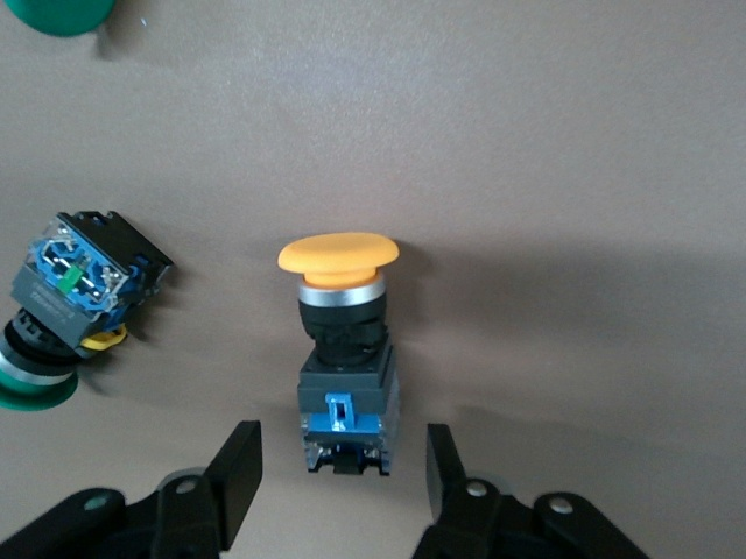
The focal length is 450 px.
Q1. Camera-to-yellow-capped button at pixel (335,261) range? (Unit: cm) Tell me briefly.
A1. Estimated at 13.9 cm.

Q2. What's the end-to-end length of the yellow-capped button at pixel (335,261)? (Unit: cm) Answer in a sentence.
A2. I'd say 3.8 cm.

